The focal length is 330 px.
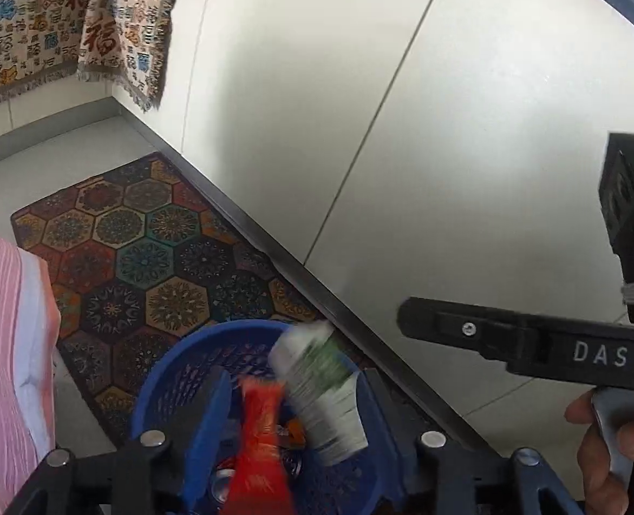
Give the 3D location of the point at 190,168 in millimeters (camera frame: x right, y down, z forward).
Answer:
(-322, -236, 793)

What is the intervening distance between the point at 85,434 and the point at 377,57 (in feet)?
2.315

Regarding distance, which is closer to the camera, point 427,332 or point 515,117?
point 427,332

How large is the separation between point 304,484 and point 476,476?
43.0 cm

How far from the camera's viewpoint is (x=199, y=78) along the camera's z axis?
23.15 inches

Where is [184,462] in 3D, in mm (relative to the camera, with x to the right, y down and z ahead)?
(-31, 48, 63)

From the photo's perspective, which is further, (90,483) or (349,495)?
(349,495)

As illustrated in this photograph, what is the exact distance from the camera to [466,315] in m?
0.134

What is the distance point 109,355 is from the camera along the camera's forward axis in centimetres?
47.9

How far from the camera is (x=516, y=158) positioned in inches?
13.13

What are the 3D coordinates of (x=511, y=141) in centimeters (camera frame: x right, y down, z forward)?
(23.1, -14.1, 32.8)

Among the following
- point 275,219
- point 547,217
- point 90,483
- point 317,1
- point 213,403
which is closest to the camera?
point 90,483

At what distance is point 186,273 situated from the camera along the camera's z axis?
0.649 m

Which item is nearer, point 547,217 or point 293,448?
point 547,217

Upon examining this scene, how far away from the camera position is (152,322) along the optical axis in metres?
0.553

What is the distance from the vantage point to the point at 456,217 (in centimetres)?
41.8

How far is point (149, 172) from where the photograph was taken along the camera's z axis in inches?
31.94

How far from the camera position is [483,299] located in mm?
439

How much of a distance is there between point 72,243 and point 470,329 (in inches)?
29.84

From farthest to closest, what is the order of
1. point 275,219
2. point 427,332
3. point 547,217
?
point 275,219, point 547,217, point 427,332

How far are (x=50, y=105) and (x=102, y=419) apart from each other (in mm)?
907

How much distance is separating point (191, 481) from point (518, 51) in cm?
44.2

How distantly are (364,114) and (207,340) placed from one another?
0.356 m
